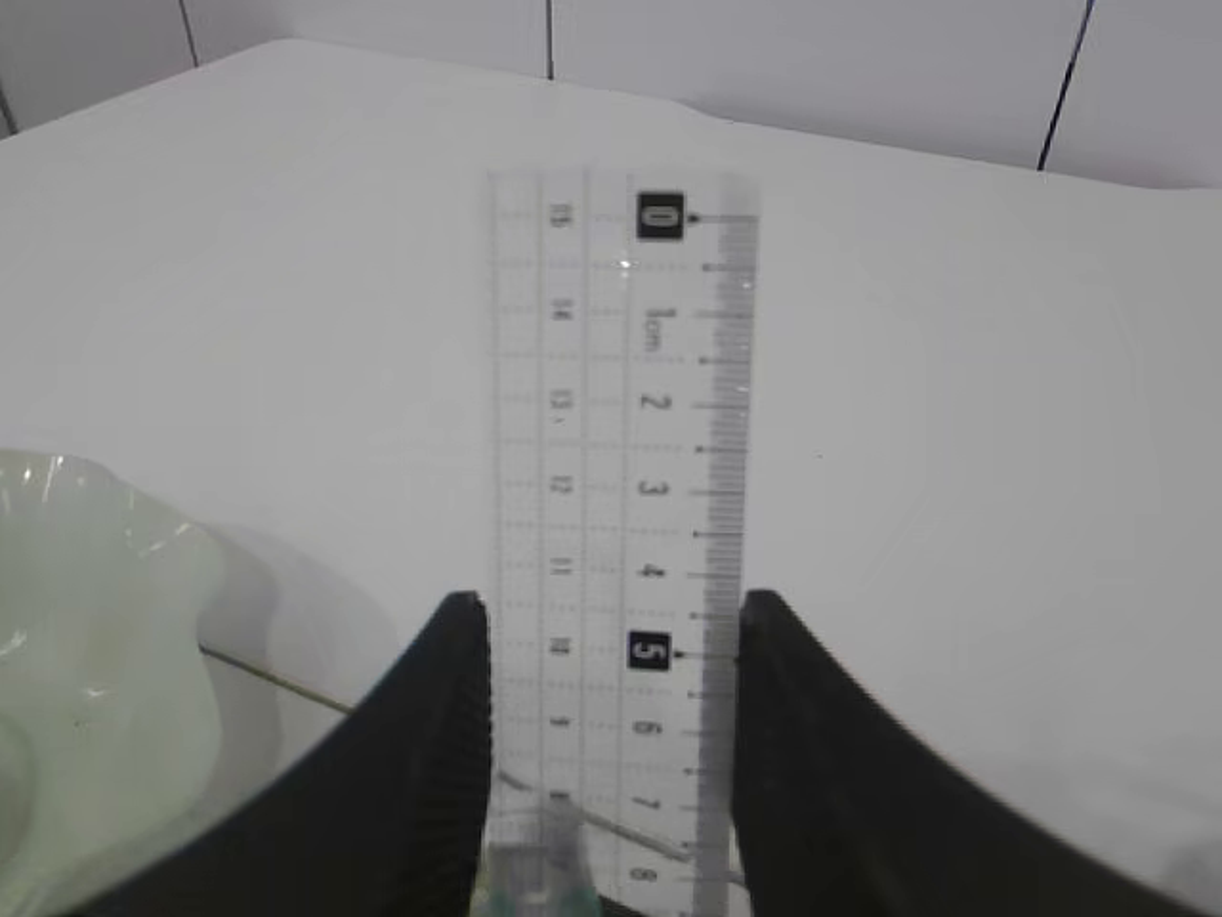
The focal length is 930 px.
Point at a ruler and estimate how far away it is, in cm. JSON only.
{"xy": [621, 268], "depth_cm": 10.9}
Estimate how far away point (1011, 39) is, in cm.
65.6
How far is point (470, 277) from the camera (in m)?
0.54
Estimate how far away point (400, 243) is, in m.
0.57
